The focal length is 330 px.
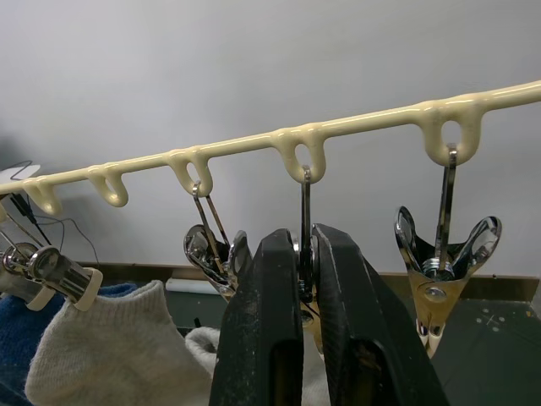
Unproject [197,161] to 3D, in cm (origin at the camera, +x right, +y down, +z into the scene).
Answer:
(-2.9, -1.5, 13.1)

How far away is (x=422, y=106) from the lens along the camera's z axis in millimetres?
104

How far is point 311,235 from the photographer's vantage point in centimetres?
10.2

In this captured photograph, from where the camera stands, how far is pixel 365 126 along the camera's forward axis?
112mm

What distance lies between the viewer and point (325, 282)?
8.0 centimetres

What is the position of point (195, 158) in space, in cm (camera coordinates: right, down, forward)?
(-3.0, -1.6, 13.1)

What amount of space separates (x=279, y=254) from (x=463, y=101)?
0.233 feet

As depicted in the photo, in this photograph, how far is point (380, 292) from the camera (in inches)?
2.77

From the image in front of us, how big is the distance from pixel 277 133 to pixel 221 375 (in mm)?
77

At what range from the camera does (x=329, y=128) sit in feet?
0.358

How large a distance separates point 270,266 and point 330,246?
1.7cm

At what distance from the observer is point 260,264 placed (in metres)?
0.079

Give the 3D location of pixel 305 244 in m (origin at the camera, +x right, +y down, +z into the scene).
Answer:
(0.011, 0.014, 0.103)

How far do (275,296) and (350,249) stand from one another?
2.5 centimetres

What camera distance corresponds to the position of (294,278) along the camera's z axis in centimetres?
7.4

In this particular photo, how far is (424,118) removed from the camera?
0.103 meters
